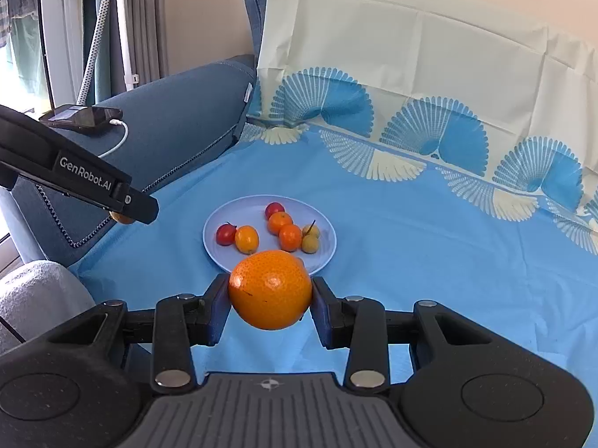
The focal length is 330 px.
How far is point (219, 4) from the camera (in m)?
0.932
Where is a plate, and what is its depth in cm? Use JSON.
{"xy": [244, 211], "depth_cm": 53.9}
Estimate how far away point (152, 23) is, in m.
0.980
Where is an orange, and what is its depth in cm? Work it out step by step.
Position in the image: (270, 283)
Endpoints: (234, 307), (307, 272)
Apparent size = sqrt((307 - 234)^2 + (307 - 272)^2) = 81 px
True size ≈ 3.0 cm
Depth = focal length * true size / apparent size = 330 * 3.0 / 81 = 12.2 cm
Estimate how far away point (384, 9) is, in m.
0.628
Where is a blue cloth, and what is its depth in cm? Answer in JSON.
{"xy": [413, 241], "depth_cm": 50.7}
